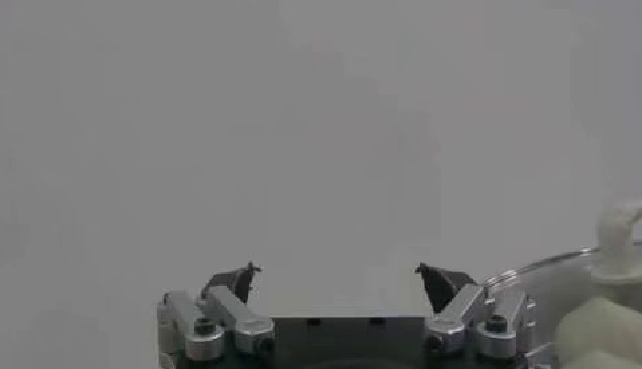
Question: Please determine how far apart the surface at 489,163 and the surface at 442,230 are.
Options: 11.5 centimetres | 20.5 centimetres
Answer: 11.5 centimetres

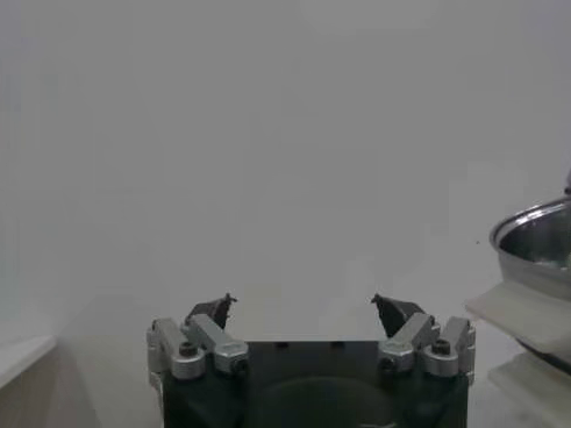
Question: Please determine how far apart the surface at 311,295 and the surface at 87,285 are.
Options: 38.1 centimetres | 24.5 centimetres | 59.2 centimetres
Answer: 38.1 centimetres

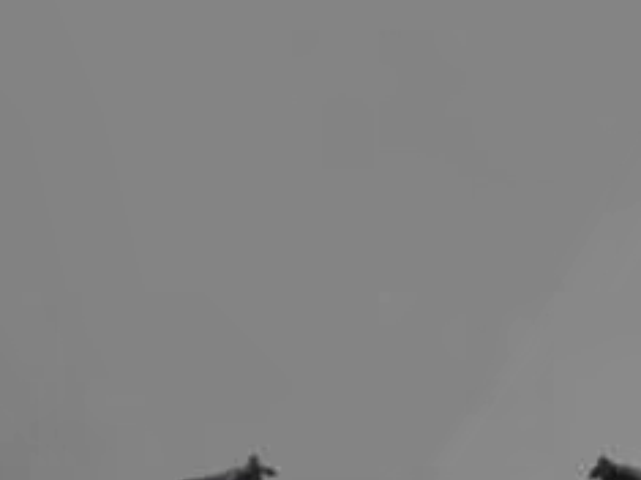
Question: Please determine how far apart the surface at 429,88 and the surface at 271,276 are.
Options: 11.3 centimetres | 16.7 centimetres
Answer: 16.7 centimetres

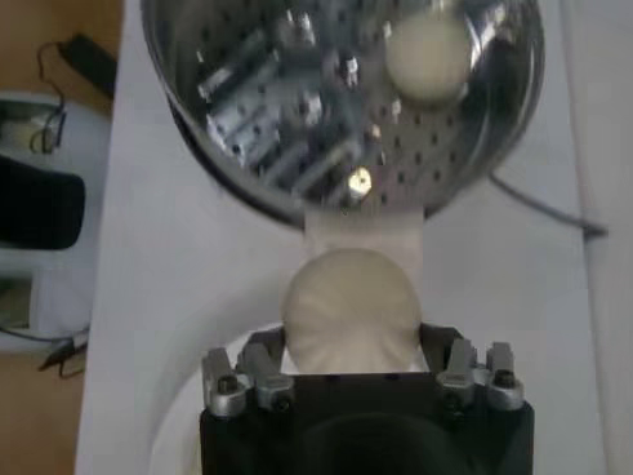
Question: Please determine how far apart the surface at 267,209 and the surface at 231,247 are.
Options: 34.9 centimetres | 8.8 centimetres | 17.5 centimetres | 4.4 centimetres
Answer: 17.5 centimetres

